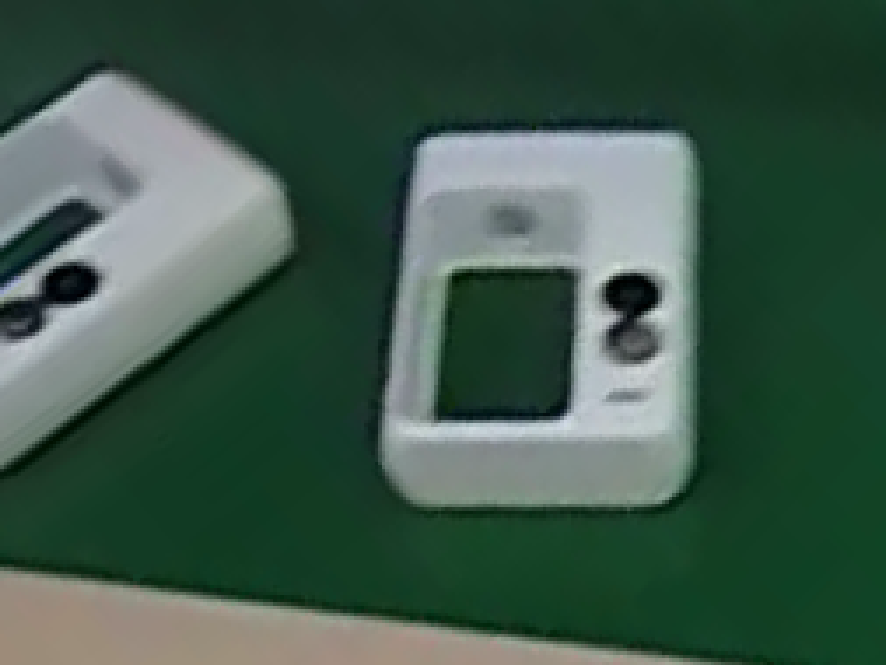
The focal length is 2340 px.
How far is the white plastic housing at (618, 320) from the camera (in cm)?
54.1
